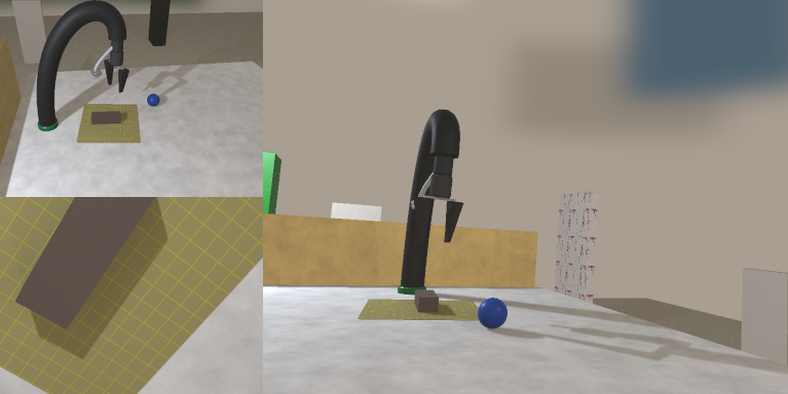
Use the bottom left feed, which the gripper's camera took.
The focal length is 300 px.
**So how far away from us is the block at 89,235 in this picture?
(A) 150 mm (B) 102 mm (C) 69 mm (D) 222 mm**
D

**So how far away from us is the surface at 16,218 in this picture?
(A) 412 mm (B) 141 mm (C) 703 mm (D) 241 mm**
D

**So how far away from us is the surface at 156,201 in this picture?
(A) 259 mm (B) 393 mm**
A

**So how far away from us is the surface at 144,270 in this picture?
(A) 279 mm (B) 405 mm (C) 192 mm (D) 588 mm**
A

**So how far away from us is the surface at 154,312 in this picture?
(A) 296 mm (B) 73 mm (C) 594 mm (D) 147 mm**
A

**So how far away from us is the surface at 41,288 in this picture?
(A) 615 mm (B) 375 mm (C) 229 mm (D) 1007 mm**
C

